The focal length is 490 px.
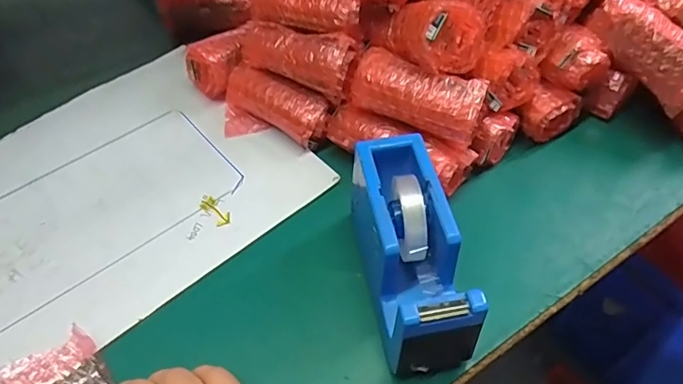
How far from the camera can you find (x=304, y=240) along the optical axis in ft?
1.18

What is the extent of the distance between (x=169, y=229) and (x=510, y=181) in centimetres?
27.1

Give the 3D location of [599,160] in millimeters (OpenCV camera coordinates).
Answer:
(215, -26, 404)

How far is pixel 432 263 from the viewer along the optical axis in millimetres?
290

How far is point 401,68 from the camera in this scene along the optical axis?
1.180 ft

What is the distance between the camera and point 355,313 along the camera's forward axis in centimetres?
32.2

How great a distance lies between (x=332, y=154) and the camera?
415mm

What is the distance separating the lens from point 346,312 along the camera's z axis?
322 millimetres

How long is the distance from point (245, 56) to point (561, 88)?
26.7 centimetres

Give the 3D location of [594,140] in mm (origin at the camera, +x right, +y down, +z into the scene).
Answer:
(221, -45, 425)

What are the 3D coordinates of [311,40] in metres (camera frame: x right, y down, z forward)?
(-0.024, -0.121, 0.389)

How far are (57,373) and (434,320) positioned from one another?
231mm

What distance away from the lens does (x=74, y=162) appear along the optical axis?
410 millimetres

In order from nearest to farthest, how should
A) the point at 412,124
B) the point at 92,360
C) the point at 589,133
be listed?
the point at 92,360
the point at 412,124
the point at 589,133

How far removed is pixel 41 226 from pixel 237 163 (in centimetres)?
15.4

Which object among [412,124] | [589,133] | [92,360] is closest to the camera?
[92,360]

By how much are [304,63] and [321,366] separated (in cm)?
22.8

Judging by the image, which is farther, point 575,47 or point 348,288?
point 575,47

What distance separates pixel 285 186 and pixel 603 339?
81.3 centimetres

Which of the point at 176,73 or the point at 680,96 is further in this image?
the point at 176,73

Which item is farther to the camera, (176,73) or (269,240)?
(176,73)

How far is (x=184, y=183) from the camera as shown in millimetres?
388

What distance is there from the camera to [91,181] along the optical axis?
39.1 cm
